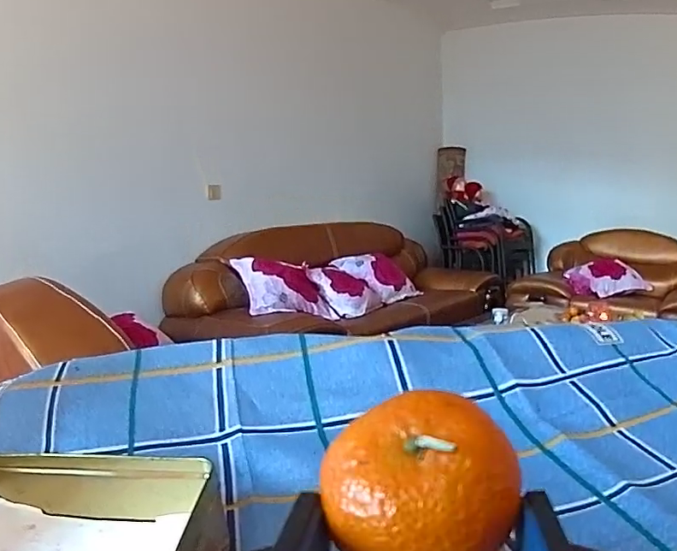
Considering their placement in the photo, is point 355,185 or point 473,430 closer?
point 473,430

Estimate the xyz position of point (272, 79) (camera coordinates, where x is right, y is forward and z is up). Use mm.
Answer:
(-462, 3262, 1295)

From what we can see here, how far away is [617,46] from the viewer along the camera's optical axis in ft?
12.13

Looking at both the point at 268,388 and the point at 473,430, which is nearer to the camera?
the point at 473,430

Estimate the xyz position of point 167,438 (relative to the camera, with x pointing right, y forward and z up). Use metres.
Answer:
(-0.139, 0.385, -0.122)

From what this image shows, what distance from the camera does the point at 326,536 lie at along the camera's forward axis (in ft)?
0.33

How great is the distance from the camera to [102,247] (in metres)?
2.50

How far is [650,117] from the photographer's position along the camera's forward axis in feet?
11.80

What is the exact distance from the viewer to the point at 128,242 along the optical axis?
8.573ft

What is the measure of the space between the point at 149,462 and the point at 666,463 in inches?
14.14

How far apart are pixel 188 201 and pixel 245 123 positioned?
0.64 meters

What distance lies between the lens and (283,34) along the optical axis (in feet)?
10.80

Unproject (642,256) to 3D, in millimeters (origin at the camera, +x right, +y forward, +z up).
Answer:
(2187, 3362, 217)

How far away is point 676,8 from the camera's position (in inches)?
127.94

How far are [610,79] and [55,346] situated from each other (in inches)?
170.68

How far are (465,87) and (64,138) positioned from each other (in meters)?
3.56

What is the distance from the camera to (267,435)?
0.39 metres

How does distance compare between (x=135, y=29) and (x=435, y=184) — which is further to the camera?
(x=435, y=184)

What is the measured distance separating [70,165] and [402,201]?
2736 millimetres

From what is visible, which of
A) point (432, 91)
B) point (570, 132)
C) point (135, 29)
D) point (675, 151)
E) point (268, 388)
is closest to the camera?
point (268, 388)

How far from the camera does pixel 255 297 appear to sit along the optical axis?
2.54 m

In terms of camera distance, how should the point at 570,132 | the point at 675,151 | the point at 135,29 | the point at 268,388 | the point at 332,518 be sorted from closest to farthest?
the point at 332,518, the point at 268,388, the point at 135,29, the point at 675,151, the point at 570,132

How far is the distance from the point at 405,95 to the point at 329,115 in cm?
98.6
